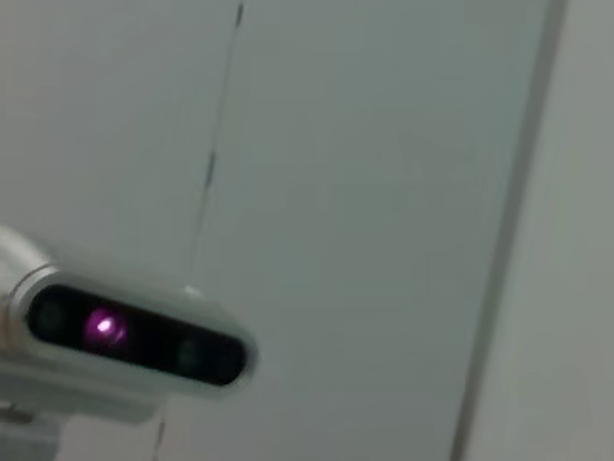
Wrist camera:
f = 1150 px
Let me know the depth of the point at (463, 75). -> 123 cm.
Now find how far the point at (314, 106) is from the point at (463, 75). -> 16 cm.
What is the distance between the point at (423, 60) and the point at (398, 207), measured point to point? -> 16 cm.
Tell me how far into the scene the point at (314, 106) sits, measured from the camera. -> 124 cm.
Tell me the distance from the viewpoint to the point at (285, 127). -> 125 cm.
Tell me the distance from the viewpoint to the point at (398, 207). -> 125 cm.
